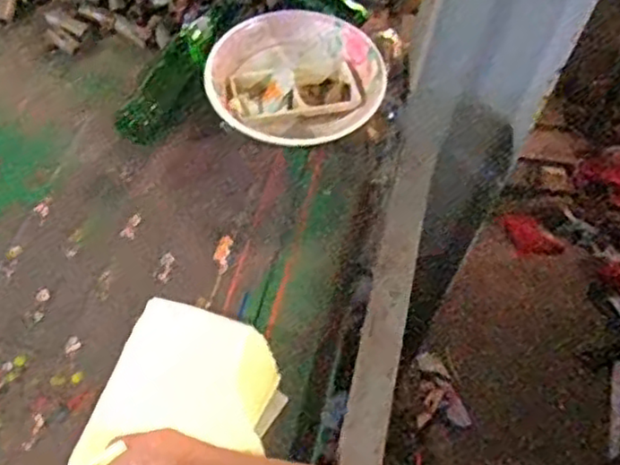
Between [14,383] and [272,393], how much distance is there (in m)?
0.232

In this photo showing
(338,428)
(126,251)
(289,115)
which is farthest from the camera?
(289,115)

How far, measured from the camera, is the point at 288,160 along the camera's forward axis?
0.763 m

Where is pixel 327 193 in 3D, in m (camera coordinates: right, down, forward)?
(0.018, -0.042, 0.750)

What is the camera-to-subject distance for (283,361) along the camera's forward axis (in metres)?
0.632

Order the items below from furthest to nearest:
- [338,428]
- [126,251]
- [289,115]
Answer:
[289,115]
[126,251]
[338,428]

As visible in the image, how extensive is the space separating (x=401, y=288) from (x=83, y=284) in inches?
12.56

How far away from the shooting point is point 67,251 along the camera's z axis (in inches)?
26.75

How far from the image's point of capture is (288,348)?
643 mm

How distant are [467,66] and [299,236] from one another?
0.324m

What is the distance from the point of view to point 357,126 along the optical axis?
765 mm

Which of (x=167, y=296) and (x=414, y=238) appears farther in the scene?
(x=414, y=238)

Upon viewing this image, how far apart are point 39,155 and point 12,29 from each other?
0.213 metres

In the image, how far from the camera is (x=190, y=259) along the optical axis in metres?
0.694

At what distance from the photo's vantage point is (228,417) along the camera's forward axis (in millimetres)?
573

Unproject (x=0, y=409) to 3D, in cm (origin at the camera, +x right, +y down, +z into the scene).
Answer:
(-27.0, 15.6, 57.7)

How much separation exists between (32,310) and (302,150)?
0.333 m

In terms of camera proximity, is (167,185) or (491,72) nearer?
(167,185)

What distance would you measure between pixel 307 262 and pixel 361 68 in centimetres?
24.9

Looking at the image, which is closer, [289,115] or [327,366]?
[327,366]

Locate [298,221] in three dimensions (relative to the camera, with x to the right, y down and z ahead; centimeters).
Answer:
(-1.2, -1.1, 72.8)

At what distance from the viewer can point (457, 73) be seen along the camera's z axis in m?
0.877

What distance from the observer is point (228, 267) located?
2.270 feet
